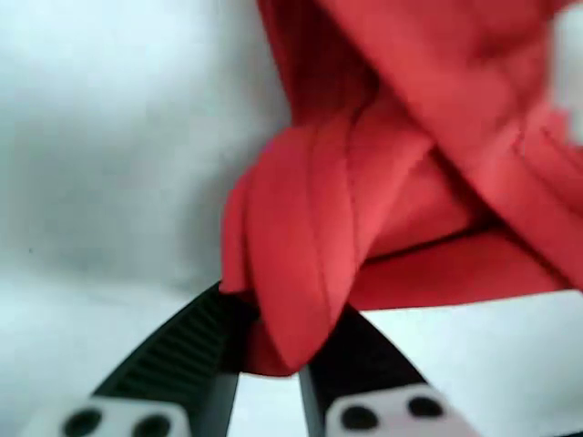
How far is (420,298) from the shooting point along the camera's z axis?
5.26 inches

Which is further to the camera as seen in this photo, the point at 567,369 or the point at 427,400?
the point at 567,369

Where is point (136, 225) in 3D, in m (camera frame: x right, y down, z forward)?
(-0.044, 0.002, 0.117)

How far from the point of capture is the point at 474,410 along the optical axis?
20.2 centimetres

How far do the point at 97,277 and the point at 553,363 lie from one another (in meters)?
0.186

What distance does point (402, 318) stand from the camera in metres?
0.149

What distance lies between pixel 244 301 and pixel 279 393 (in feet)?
0.252

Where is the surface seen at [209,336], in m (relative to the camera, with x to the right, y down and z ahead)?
(-0.020, 0.028, 0.099)

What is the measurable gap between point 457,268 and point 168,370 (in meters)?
0.093

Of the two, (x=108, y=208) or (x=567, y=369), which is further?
(x=567, y=369)

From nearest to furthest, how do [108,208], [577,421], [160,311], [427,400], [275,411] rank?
1. [427,400]
2. [108,208]
3. [160,311]
4. [275,411]
5. [577,421]

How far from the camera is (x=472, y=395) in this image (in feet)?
0.626

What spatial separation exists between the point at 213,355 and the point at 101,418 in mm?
27

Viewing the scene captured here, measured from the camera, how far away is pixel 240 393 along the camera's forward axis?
168 mm

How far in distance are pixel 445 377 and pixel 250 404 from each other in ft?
0.278

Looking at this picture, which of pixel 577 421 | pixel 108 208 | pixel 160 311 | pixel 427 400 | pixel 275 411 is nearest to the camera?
pixel 427 400

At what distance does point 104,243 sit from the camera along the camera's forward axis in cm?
11.9

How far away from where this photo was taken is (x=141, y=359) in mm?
90

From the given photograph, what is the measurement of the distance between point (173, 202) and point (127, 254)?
0.92 inches

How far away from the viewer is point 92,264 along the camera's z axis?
122 millimetres

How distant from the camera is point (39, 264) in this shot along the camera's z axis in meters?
0.120

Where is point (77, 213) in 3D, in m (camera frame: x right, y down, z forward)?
(-0.058, -0.001, 0.113)

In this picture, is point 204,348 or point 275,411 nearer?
point 204,348
